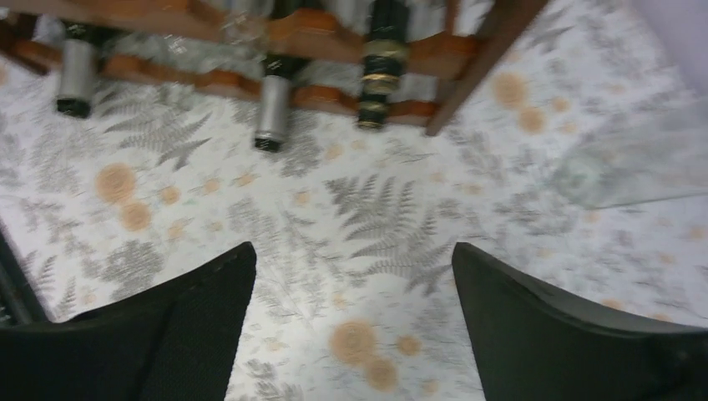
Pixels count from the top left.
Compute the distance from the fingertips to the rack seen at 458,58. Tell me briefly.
Looks like 6.5 inches.
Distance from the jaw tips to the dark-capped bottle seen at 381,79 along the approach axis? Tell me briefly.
The dark-capped bottle seen at 381,79: 5.1 inches.
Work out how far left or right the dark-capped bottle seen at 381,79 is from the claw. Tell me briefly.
For the dark-capped bottle seen at 381,79: 0.6 inches right.
